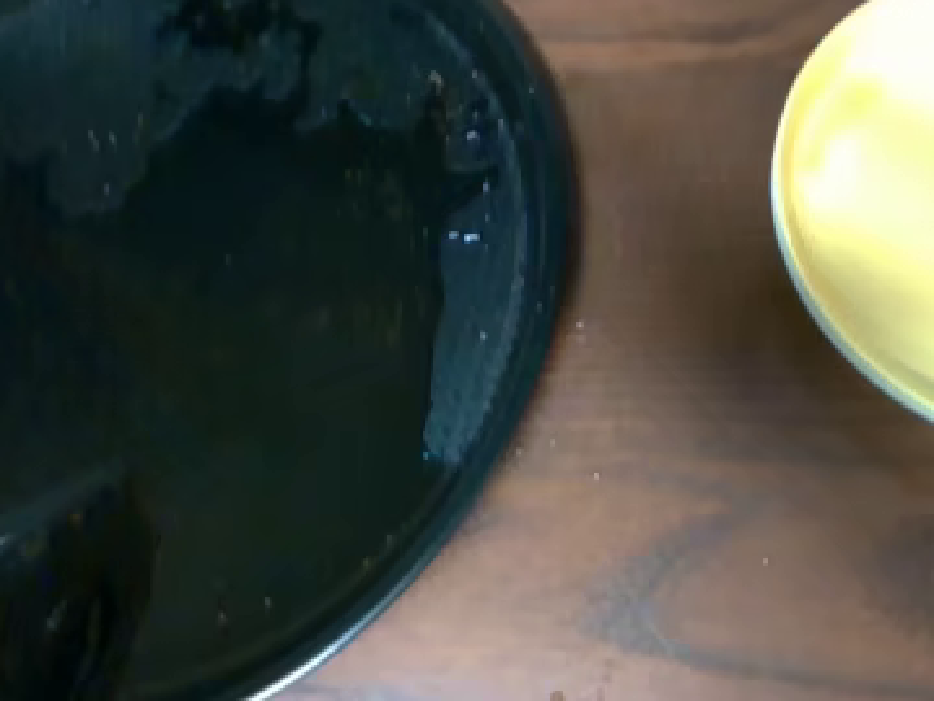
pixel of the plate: column 255, row 364
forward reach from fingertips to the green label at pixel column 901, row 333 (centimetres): Not in view.
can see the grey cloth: No.
